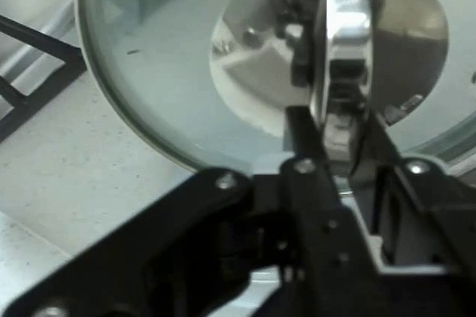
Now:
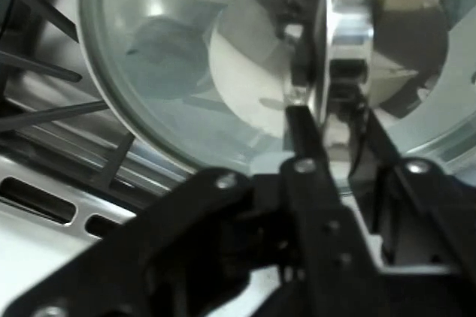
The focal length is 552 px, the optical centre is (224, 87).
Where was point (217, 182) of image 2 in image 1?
on the gripper
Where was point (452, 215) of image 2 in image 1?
on the gripper
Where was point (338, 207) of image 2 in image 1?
on the gripper
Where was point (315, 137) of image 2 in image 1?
on the gripper
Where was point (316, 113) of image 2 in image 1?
moved
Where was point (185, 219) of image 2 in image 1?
on the gripper
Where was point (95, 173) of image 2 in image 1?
out of view
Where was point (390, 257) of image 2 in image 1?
on the gripper
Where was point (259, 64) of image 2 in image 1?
moved
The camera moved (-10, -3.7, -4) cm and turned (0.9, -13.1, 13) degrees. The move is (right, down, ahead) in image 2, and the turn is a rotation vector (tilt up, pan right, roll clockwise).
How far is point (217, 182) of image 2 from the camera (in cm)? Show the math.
Same point in image 1: it moves with the camera, so can't triangulate
Depth ≈ 11.9 cm
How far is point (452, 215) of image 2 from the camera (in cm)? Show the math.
Same point in image 1: it moves with the camera, so can't triangulate
Depth ≈ 10.2 cm
